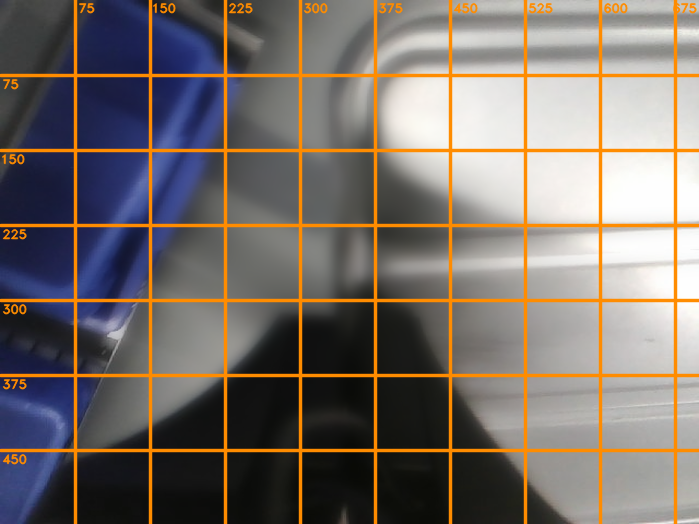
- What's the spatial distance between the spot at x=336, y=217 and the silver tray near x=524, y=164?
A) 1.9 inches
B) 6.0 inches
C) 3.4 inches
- A) 1.9 inches
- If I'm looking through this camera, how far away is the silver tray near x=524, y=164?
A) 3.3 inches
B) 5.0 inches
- B) 5.0 inches
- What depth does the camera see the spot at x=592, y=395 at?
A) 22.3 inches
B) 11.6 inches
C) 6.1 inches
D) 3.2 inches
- C) 6.1 inches
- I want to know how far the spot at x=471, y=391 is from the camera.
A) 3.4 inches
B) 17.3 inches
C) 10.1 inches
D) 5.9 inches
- D) 5.9 inches
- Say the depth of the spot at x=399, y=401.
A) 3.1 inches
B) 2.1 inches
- A) 3.1 inches
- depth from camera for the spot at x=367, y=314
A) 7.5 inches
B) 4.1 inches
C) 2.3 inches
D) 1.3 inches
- B) 4.1 inches
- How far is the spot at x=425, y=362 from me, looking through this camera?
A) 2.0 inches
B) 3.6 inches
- B) 3.6 inches
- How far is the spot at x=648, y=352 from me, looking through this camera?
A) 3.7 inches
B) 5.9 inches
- B) 5.9 inches
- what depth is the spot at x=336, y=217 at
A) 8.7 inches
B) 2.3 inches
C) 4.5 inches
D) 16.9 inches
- C) 4.5 inches
